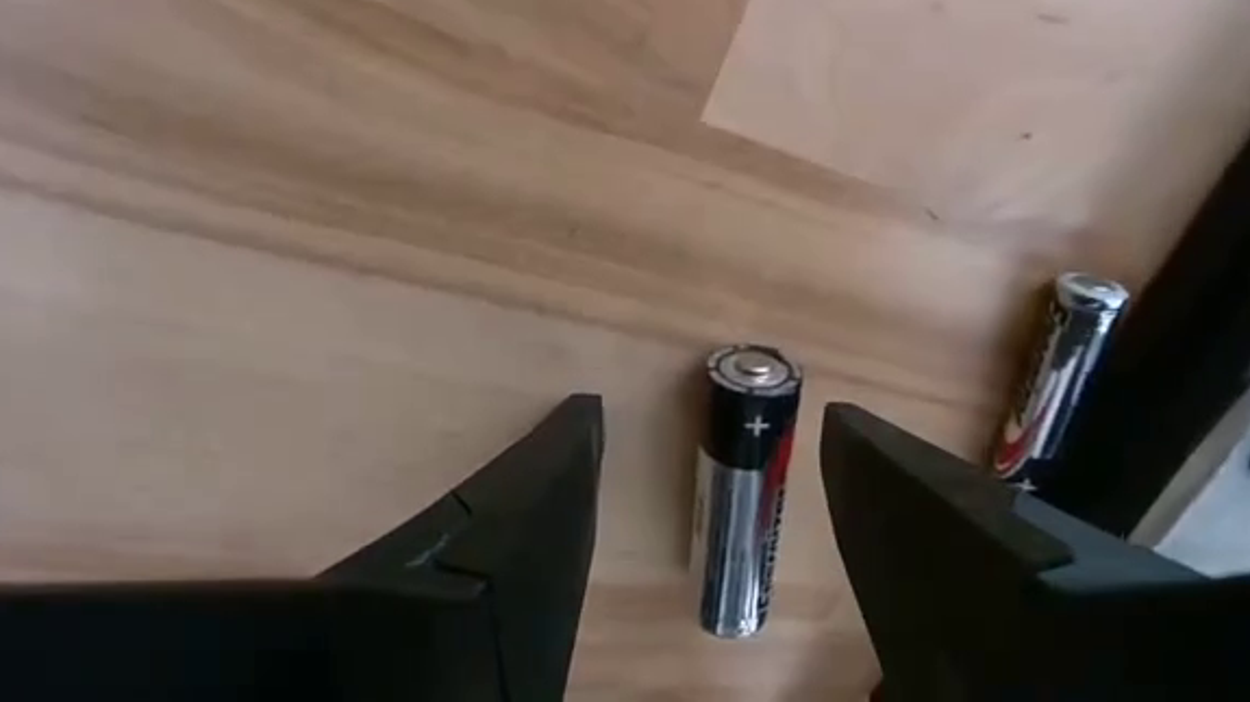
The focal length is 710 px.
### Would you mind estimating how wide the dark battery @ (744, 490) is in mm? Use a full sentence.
Edge to edge, the dark battery @ (744, 490) spans 13 millimetres.

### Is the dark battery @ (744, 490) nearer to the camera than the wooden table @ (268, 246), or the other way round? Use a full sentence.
Of the wooden table @ (268, 246) and the dark battery @ (744, 490), the lower depth value goes to the wooden table.

